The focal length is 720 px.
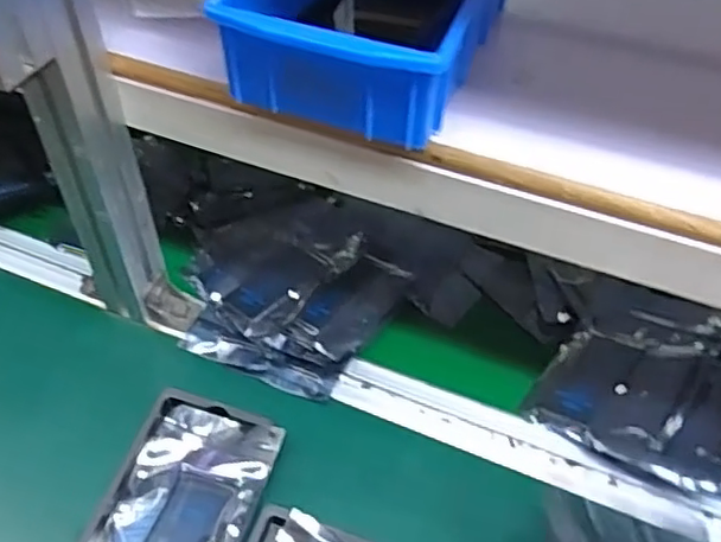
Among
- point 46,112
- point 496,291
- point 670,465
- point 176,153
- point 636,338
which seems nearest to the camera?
point 46,112

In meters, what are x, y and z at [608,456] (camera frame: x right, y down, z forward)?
(0.177, 0.132, 0.526)

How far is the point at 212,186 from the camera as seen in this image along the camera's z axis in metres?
0.67

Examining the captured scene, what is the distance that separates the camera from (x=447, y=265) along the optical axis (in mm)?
622

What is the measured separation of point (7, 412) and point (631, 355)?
0.47 meters

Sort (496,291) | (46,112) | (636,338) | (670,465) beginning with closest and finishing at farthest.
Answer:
1. (46,112)
2. (670,465)
3. (636,338)
4. (496,291)

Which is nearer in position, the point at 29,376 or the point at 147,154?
the point at 29,376

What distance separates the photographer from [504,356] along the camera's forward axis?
590mm

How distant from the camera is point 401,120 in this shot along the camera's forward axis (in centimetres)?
37.2

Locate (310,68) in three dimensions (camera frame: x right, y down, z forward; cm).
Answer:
(-2.7, -10.7, 37.3)

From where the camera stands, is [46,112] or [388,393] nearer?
[46,112]

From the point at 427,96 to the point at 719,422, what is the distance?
0.33 metres

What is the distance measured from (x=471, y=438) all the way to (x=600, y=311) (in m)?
0.15

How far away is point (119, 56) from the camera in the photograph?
1.452 feet

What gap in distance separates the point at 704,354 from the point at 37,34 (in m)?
0.49

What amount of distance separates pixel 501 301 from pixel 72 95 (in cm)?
37.4

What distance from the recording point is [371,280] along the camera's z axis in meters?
0.59

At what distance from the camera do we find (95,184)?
471mm

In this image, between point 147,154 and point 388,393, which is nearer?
point 388,393

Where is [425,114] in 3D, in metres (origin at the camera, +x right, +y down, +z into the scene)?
(0.033, -0.081, 0.369)

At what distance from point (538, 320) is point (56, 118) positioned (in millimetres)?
400

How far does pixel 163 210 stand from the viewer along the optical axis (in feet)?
2.16

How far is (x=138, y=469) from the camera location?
0.50 metres
